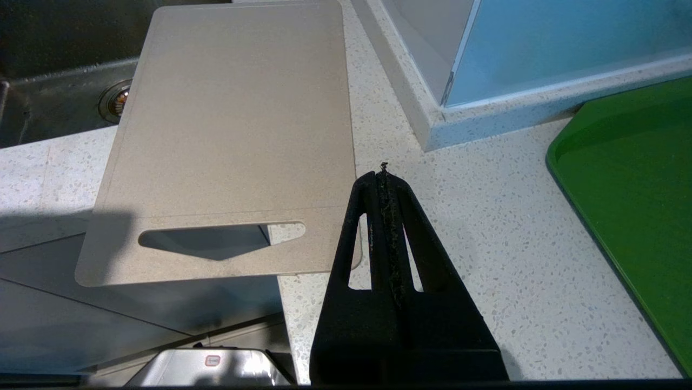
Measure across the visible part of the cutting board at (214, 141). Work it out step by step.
Real span ~ 24.2 cm
Opposite edges: (112, 147), (351, 134)
Span in pixels = sqrt((351 - 112)**2 + (147 - 134)**2) = 239 px
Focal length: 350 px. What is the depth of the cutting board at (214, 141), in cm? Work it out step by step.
Depth = focal length * real span / span in pixels = 350 * 24.2 / 239 = 35.4 cm
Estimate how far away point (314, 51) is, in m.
0.399
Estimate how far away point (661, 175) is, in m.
0.331
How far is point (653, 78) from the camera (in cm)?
35.1
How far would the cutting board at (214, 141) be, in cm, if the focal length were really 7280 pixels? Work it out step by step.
Depth = focal length * real span / span in pixels = 7280 * 24.2 / 239 = 737.1 cm
